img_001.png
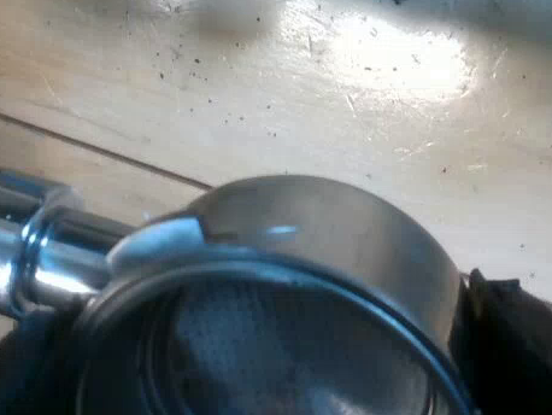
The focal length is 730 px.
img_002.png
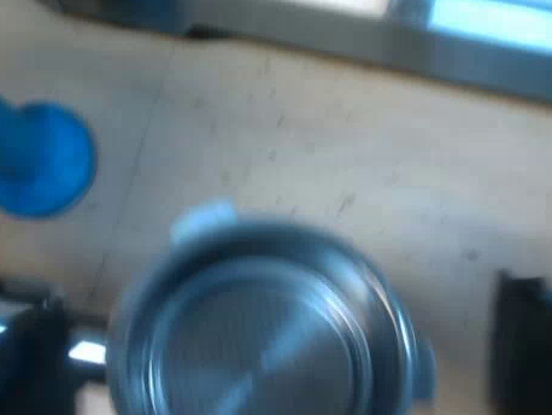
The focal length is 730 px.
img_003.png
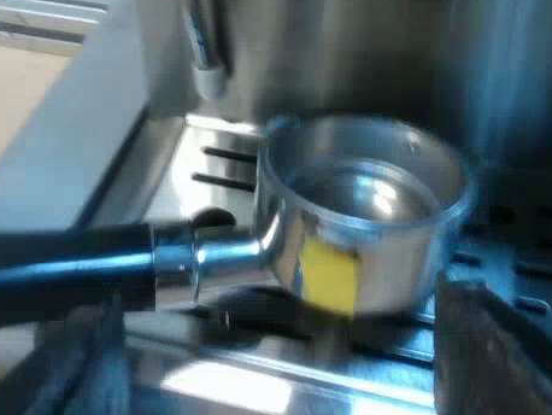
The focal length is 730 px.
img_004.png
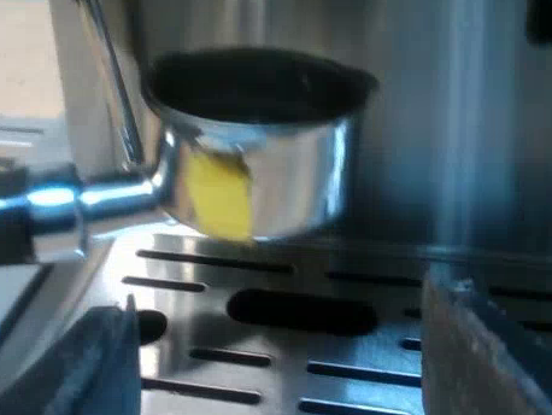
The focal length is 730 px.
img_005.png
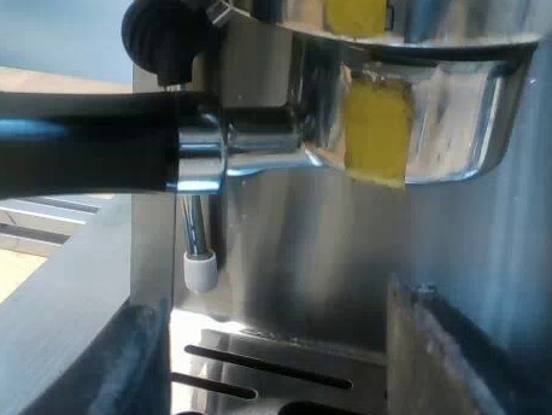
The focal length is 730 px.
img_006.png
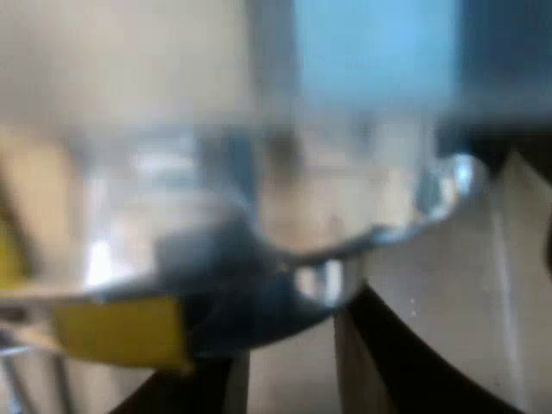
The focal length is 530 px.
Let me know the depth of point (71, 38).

The z-distance from the camera to point (71, 38) is 174 millimetres.

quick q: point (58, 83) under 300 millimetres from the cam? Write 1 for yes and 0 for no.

1

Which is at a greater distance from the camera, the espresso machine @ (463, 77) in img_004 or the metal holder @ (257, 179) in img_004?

Seen from the camera, of the espresso machine @ (463, 77) in img_004 and the metal holder @ (257, 179) in img_004 the further one is the espresso machine.

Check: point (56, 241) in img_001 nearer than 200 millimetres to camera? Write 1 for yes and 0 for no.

1

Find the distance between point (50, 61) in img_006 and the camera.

Point (50, 61) in img_006 appears at a camera distance of 173 millimetres.

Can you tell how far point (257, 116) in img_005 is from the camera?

Seen from the camera, point (257, 116) in img_005 lies at a depth of 198 millimetres.

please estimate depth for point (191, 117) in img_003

The image puts point (191, 117) in img_003 at a depth of 339 millimetres.

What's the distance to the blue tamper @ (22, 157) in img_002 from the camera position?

In camera coordinates, the blue tamper @ (22, 157) in img_002 has a depth of 289 millimetres.

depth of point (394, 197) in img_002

From the lens, point (394, 197) in img_002 is about 295 millimetres away.

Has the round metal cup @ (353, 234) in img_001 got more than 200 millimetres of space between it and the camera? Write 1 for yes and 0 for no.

0

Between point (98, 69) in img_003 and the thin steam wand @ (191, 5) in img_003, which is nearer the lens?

From the camera's viewpoint, the closer of the thin steam wand @ (191, 5) in img_003 and point (98, 69) in img_003 is the thin steam wand @ (191, 5) in img_003.

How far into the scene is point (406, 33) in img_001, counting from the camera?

As far as I can tell, point (406, 33) in img_001 is 213 millimetres from the camera.

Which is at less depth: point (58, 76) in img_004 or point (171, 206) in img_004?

Of point (58, 76) in img_004 and point (171, 206) in img_004, nearest the camera position is point (171, 206) in img_004.

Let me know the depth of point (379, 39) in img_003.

Point (379, 39) in img_003 sits 286 millimetres from the camera.

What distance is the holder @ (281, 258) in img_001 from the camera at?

The camera is separated from the holder @ (281, 258) in img_001 by 95 millimetres.

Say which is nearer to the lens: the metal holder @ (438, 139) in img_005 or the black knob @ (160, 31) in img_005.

Between the metal holder @ (438, 139) in img_005 and the black knob @ (160, 31) in img_005, the one that comes first in depth is the metal holder.

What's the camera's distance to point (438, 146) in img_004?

The distance from the camera to point (438, 146) in img_004 is 273 millimetres.

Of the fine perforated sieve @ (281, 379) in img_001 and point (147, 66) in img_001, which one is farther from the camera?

For point (147, 66) in img_001 versus the fine perforated sieve @ (281, 379) in img_001, the deeper object is point (147, 66) in img_001.

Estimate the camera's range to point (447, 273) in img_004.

Point (447, 273) in img_004 lies at roughly 284 millimetres from the camera.

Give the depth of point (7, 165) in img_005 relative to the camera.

Along the camera's viewing axis, point (7, 165) in img_005 is 181 millimetres out.

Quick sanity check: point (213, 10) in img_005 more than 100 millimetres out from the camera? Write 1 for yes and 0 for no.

1

